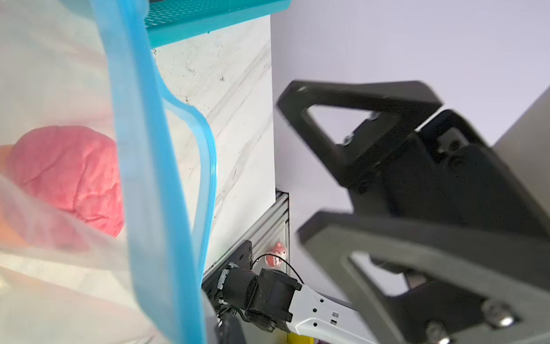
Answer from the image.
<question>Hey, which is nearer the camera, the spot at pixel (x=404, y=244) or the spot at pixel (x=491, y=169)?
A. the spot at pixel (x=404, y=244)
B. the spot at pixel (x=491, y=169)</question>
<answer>A</answer>
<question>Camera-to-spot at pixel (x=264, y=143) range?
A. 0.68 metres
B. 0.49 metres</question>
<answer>A</answer>
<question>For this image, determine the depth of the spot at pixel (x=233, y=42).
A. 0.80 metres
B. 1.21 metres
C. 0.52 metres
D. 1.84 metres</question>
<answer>C</answer>
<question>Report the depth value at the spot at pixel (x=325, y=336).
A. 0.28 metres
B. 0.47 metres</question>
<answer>B</answer>
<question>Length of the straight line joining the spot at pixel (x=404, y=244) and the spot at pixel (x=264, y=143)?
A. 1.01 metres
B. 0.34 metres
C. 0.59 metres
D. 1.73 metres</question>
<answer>C</answer>
